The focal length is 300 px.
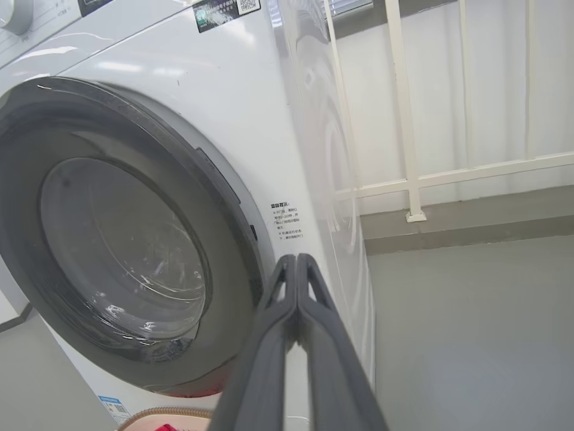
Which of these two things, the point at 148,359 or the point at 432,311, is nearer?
the point at 148,359

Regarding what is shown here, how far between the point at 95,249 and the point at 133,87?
0.993ft

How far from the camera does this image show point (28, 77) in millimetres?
354

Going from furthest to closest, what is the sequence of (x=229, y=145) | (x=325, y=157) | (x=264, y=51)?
(x=325, y=157) > (x=229, y=145) > (x=264, y=51)

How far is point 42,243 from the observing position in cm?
45.4

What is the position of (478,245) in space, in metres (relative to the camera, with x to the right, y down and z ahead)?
(0.660, 0.103, 1.005)

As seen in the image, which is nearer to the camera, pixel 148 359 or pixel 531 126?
pixel 148 359

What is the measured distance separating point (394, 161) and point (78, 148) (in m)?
0.980

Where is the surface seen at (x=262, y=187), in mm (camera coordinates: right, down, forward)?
(-27, -31, 328)

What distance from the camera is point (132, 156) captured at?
31.5cm

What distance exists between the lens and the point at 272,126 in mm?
300

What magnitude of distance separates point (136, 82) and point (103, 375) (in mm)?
566

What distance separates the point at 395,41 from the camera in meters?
0.884

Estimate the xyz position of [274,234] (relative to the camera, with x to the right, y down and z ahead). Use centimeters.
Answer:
(-1.5, 2.3, 34.7)

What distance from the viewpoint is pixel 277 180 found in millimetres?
321

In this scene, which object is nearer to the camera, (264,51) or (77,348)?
(264,51)

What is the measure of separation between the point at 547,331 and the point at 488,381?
0.201m

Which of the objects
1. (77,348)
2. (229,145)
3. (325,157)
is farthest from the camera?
(77,348)

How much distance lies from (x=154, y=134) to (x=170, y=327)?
0.340 metres

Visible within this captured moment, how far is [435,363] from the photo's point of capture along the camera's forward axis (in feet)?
2.092

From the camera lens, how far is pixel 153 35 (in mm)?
298

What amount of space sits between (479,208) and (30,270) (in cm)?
128.7

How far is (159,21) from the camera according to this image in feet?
0.954
